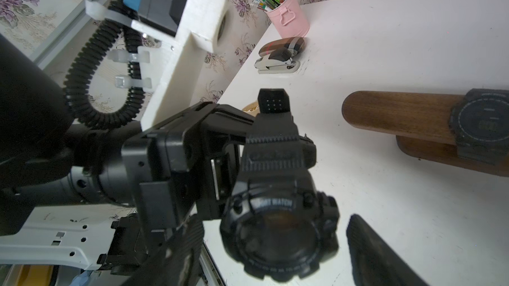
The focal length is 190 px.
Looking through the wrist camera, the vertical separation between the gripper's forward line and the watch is 7 mm up.
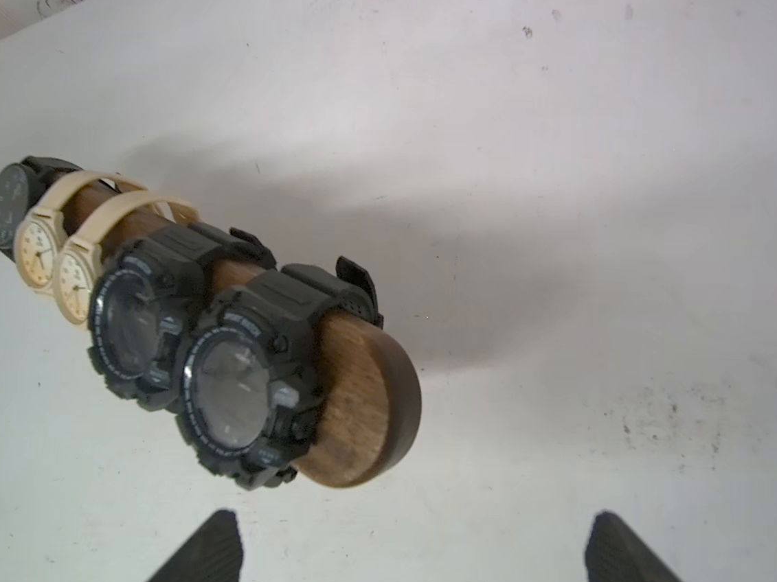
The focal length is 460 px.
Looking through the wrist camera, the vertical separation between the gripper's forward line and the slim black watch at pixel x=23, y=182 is 24 mm up.
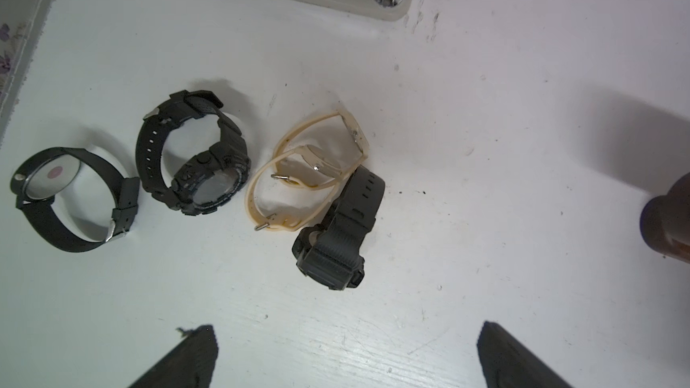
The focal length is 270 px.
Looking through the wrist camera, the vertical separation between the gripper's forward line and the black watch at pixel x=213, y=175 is 14 mm up.
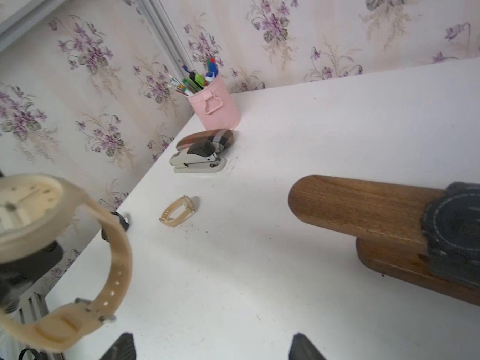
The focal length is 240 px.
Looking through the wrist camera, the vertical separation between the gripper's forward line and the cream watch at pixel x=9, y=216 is 57 mm up.
